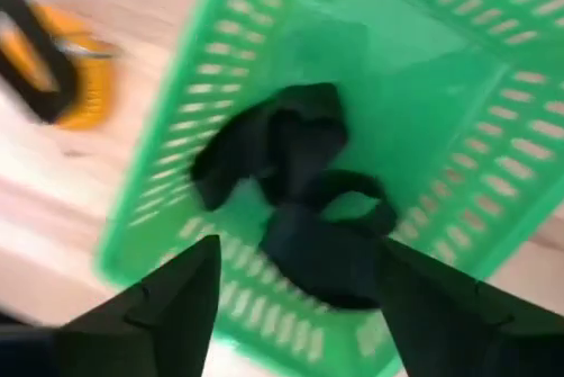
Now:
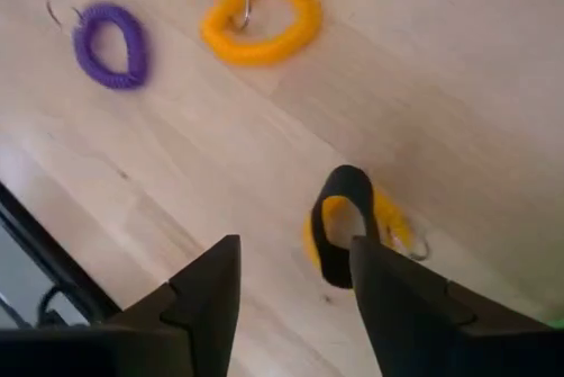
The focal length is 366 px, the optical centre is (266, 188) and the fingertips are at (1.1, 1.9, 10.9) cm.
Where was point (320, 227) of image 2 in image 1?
[1, 57]
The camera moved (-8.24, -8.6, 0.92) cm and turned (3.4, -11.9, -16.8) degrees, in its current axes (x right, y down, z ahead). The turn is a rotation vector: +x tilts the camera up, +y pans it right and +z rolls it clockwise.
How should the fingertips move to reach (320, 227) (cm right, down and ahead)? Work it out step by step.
In image 1: (1, 57)
Lens distortion: small
Corrected for the turn = (1, 57) rotated by (-3.4, 11.9, 16.8) degrees = (145, 41)
Disparity in y = 41 - 227 = -186 px
Pixels from centre = 41 - 188 = -147 px
Depth = (focal length × move down - pixels from centre × move ahead) / disparity = (366 × (-8.6) - (-147) × 0.92) / (-186) = (-3147.6 - (-135.24)) / (-186) = -3012.36 / (-186) = 16.2 cm
Right of the camera = (x - centre x) × depth / focal length = (320 - 266) × 16.2 / 366 = 2.4 cm
Down from the camera = (y - centre y) × depth / focal length = (227 - 188) × 16.2 / 366 = 1.7 cm
From the fingertips = (right, down, depth) - fingertips = (2.4, 1.7, 16.2) - (1.1, 1.9, 10.9) = (1.3, -0.2, 5.3) cm
Between the fingers? no
